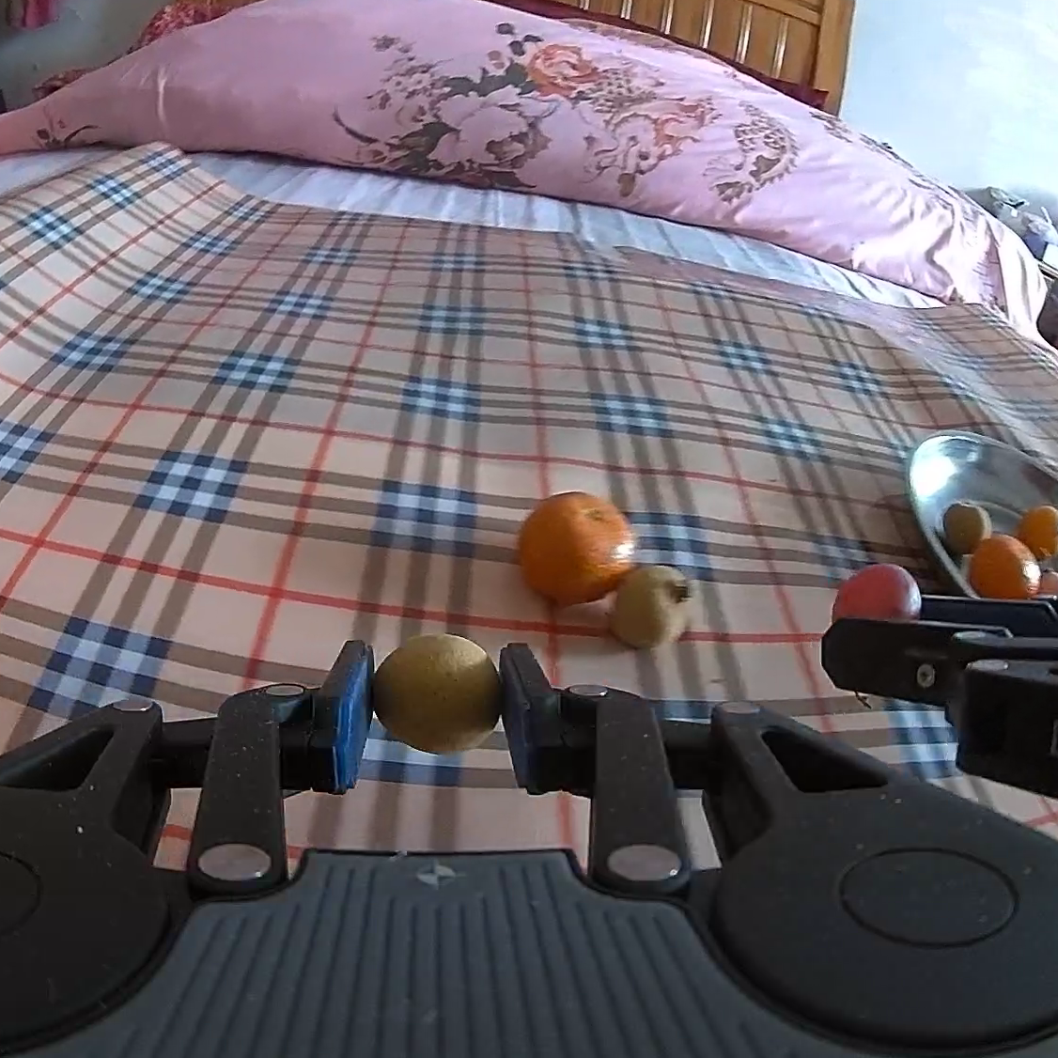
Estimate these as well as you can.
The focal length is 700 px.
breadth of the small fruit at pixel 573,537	0.042 m.
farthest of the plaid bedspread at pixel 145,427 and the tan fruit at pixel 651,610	The plaid bedspread.
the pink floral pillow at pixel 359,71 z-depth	0.692 m.
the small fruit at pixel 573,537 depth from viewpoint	0.239 m.
